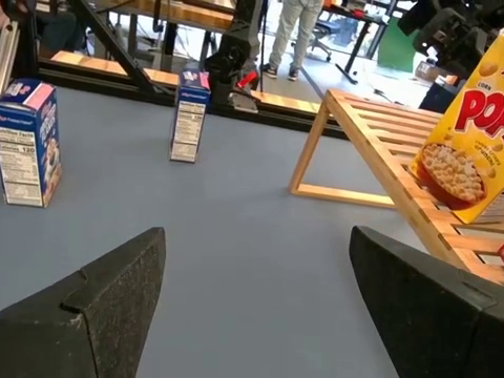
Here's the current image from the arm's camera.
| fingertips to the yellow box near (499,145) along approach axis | 136 millimetres |
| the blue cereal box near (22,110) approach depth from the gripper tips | 231 millimetres |
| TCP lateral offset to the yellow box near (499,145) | 176 millimetres right |
